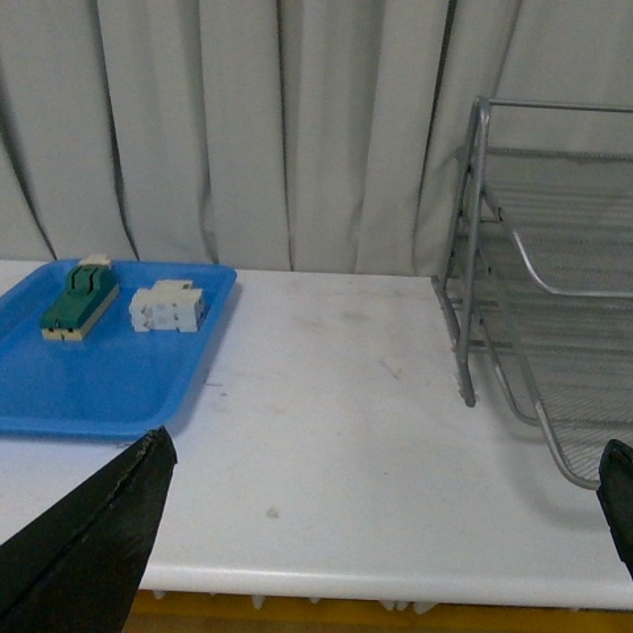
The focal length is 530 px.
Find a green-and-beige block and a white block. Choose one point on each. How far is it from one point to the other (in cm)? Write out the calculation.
Green-and-beige block: at (77, 297), depth ≈ 62.1 cm
White block: at (166, 305), depth ≈ 59.8 cm
Difference in the image plane ≈ 11.4 cm
Depth difference = 62.1 − 59.8 = 2.3 cm
Total distance = √(difference in the image plane² + depth difference²) = √(11.4² + 2.3²) = 11.6 cm
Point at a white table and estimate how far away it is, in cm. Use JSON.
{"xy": [331, 384], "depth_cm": 54.0}
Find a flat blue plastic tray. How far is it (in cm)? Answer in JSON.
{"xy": [1, 384], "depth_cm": 52.6}
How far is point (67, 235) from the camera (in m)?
0.728
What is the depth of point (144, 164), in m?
0.661
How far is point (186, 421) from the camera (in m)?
0.487
